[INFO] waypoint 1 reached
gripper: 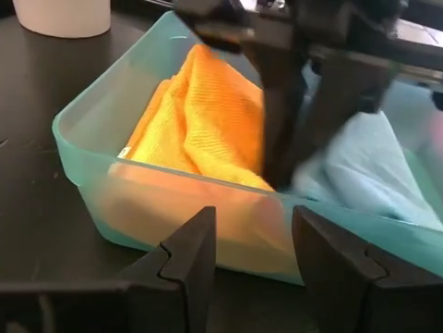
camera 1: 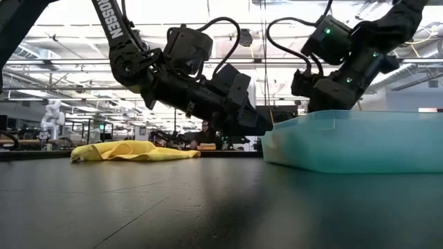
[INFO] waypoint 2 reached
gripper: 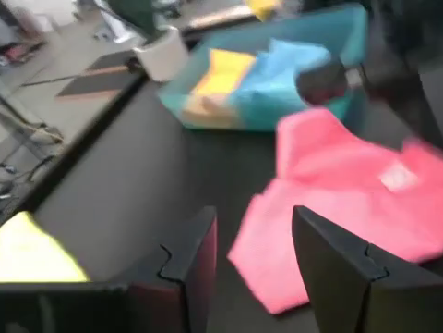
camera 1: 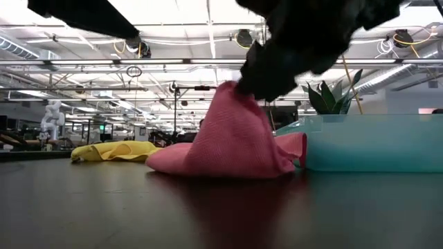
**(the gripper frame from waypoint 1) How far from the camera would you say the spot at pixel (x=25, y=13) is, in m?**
0.309 m

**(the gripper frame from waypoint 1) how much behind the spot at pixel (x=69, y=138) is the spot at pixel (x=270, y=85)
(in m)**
0.033 m

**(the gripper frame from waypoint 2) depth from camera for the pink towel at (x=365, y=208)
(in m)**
0.243 m

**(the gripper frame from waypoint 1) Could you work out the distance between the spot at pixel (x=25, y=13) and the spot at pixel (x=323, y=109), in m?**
0.325 m

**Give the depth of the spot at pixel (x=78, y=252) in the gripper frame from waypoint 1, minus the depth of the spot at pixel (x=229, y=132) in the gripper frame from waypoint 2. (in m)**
-0.275 m

